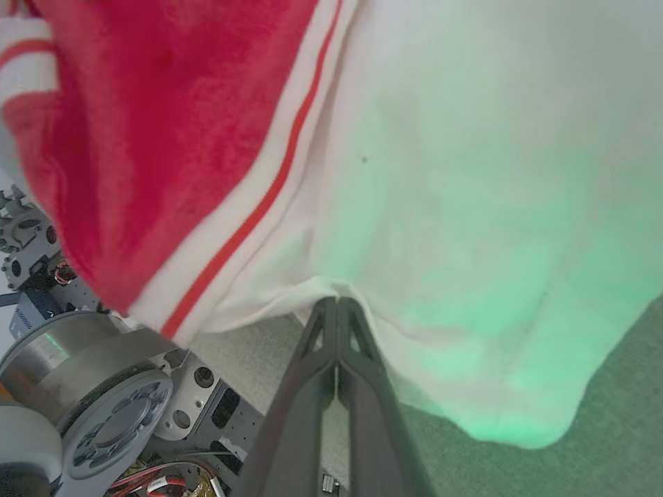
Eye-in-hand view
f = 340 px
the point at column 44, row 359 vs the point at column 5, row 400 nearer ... The point at column 5, row 400.
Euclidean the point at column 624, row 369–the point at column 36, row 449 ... 0.295 metres.
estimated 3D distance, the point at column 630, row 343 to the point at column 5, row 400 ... 0.314 metres.
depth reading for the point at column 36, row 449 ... 0.201 metres.
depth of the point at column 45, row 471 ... 0.211 metres.
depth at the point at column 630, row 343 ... 0.086 metres.
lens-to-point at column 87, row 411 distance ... 0.294 metres.
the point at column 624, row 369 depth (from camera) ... 0.087 metres.
